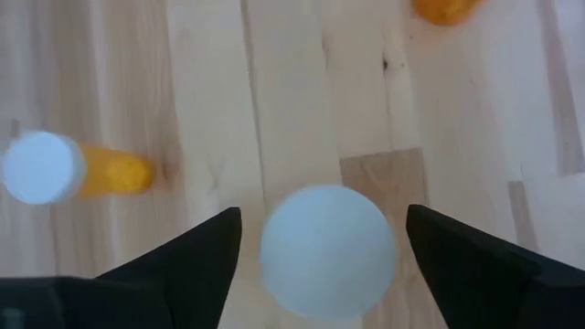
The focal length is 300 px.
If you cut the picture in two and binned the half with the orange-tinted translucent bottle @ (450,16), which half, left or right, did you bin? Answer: right
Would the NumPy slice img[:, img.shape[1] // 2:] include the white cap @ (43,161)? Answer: no
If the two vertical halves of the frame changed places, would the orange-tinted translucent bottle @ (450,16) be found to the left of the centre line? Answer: yes
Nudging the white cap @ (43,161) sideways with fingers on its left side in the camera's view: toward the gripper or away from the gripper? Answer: toward the gripper
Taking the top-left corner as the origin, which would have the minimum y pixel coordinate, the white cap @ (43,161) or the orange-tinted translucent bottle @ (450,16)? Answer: the orange-tinted translucent bottle
